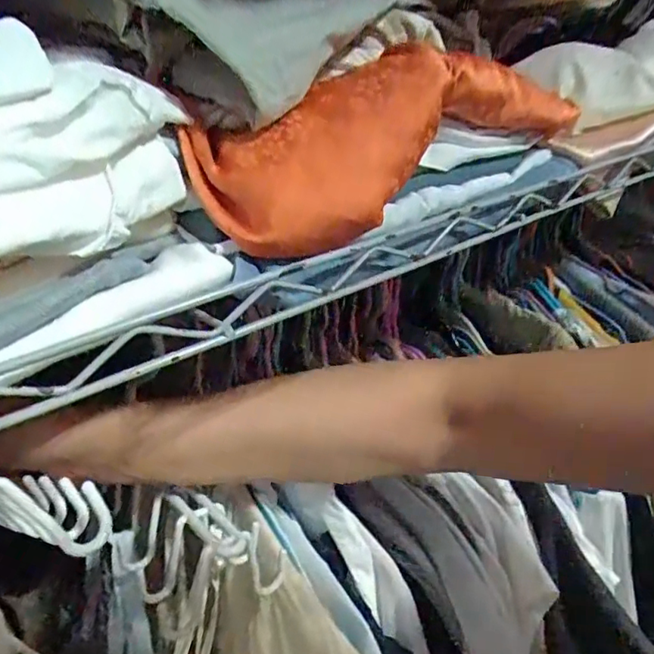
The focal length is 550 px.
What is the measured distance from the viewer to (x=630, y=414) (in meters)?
0.297

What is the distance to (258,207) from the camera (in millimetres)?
253

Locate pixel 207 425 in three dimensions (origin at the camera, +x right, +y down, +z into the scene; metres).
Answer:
(-0.073, 0.060, 0.334)

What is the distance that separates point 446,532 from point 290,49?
0.353 meters

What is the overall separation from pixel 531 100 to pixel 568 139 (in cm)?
6.4

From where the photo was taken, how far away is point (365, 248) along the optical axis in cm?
26.4

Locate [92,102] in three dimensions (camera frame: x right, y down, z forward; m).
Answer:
(-0.094, -0.090, 0.220)

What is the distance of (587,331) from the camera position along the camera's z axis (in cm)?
60.2

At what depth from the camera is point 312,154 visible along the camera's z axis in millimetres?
255

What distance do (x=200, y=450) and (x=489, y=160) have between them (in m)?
0.254

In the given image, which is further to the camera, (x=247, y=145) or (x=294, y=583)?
(x=294, y=583)

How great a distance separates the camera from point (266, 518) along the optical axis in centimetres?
39.7

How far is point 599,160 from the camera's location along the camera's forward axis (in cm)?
37.0

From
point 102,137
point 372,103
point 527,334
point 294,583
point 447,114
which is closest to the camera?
point 102,137

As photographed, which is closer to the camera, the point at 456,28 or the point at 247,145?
the point at 247,145

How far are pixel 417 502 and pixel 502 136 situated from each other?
27.9 centimetres

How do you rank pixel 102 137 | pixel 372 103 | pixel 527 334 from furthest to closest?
pixel 527 334 > pixel 372 103 > pixel 102 137

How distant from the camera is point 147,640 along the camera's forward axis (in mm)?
422

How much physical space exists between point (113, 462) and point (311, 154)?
0.218 m

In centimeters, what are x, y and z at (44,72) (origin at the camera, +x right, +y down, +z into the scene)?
(-11.7, -10.5, 22.7)

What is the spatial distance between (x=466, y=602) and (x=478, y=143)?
0.325 metres

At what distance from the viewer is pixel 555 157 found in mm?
376

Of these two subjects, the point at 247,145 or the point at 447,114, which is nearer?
the point at 247,145
